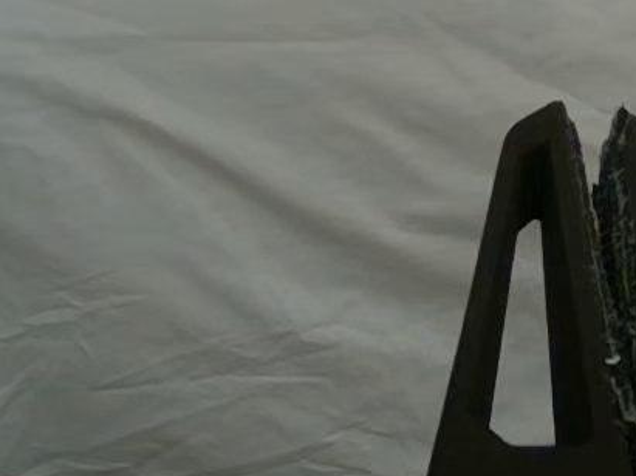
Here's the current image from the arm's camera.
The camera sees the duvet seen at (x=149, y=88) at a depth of 538 millimeters.
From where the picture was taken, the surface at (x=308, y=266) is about 547 millimeters away.
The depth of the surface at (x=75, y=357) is 579 millimeters.
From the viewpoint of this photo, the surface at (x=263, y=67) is 529 millimeters away.
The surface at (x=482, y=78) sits 508 millimeters from the camera.
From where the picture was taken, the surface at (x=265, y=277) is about 551 millimeters away.
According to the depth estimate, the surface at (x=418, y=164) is 524 millimeters from the camera.
